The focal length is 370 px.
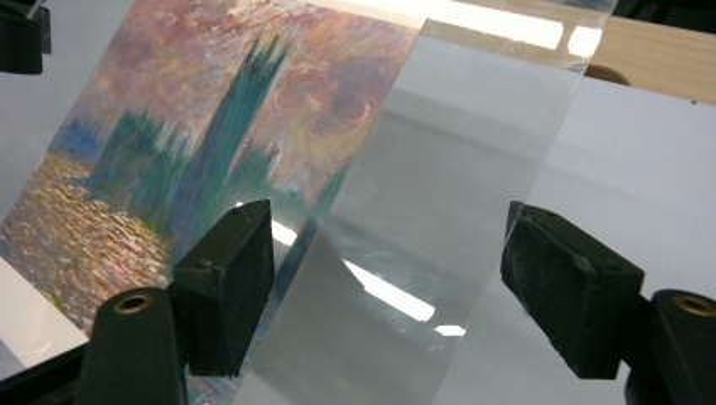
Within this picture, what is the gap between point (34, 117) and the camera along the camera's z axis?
0.323 meters

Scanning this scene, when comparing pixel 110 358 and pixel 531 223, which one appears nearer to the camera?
pixel 110 358

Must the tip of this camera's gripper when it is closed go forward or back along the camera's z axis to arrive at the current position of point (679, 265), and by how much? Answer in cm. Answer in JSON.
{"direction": "forward", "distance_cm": 6.6}

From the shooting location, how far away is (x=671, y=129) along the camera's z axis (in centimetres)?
20.9

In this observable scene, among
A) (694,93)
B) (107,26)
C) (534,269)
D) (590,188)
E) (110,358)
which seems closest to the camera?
(110,358)

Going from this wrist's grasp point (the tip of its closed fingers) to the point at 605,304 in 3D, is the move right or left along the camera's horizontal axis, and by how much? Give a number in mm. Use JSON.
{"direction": "right", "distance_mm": 37}

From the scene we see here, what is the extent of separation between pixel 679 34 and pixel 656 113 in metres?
0.113

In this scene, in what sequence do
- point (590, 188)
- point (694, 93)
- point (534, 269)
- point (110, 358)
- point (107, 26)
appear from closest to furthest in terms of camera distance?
point (110, 358) < point (534, 269) < point (590, 188) < point (694, 93) < point (107, 26)

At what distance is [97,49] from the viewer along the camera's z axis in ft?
1.176

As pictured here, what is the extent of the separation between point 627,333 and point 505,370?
11.8 centimetres

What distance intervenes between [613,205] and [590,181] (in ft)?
0.058

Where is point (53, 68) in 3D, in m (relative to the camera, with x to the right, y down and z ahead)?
(-0.296, -0.130, 0.355)

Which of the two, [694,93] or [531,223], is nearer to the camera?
[531,223]

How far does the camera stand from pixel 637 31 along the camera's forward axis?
0.281 meters

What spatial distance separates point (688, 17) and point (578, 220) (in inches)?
34.03

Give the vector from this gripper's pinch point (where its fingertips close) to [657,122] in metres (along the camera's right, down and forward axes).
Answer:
(0.166, -0.053, 0.100)

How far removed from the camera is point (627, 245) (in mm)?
188

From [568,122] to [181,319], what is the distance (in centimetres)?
24.0

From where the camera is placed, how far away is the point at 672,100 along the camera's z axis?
0.709 ft

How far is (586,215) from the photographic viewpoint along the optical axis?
19.9cm

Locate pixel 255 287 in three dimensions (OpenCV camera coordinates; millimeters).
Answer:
(-23, 20, 84)

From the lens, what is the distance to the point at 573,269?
71mm

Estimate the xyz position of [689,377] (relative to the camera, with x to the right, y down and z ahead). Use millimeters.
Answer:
(44, 23, 48)

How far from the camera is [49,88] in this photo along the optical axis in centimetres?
34.1

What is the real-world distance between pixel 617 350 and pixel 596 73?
276 millimetres

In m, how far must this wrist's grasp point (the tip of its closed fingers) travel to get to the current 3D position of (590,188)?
0.154
